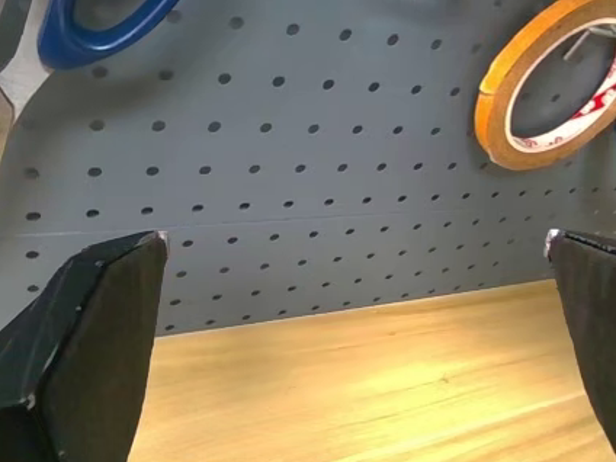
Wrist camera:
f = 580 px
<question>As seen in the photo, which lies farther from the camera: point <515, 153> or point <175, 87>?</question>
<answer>point <515, 153></answer>
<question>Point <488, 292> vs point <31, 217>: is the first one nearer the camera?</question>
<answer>no</answer>
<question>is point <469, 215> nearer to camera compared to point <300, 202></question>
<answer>no</answer>
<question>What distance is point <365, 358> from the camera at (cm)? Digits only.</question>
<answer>37.2</answer>
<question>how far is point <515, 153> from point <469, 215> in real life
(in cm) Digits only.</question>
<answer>6.5</answer>
